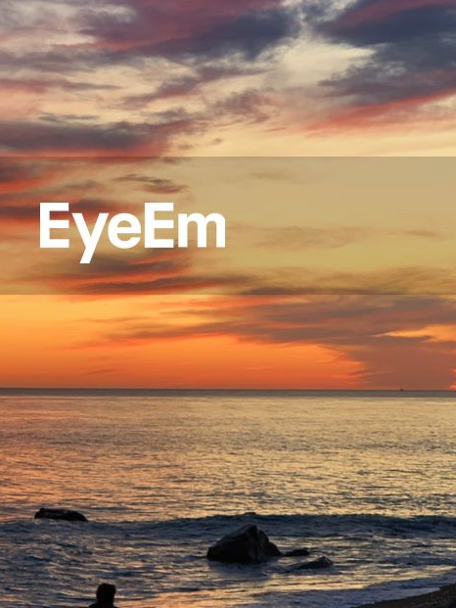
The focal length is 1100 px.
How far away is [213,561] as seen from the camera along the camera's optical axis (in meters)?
47.8

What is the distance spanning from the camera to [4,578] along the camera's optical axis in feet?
143

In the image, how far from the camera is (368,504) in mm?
73770

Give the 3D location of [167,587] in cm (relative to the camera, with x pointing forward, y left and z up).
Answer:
(4197, 231, -1064)

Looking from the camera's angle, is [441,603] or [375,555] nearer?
[441,603]

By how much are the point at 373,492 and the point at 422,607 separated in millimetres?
48987

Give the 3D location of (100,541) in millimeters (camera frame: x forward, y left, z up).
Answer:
(55007, 6375, -11796)

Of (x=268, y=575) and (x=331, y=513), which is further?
(x=331, y=513)

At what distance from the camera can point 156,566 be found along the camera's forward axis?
47283 mm

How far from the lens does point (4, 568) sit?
151 feet

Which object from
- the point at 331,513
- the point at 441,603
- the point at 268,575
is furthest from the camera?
the point at 331,513

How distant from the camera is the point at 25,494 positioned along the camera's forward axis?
77.9 meters

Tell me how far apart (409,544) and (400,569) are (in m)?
8.05

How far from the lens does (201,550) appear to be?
51828 millimetres

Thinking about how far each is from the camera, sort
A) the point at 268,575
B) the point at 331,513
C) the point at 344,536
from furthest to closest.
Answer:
1. the point at 331,513
2. the point at 344,536
3. the point at 268,575

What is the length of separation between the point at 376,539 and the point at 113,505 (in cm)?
2226

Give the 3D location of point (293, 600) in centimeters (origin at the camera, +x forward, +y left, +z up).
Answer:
(3893, -218, -1019)

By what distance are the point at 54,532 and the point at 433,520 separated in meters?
21.3

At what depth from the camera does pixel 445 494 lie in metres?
81.5

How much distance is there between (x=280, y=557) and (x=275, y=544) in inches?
205

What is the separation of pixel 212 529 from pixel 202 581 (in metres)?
16.6

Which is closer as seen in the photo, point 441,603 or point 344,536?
point 441,603

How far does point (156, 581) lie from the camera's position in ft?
143
